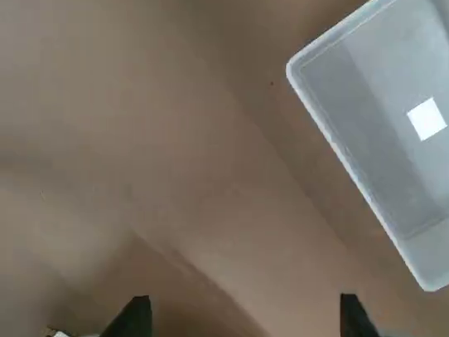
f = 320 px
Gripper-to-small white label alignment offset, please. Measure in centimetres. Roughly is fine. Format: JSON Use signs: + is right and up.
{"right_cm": 21, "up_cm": 11}

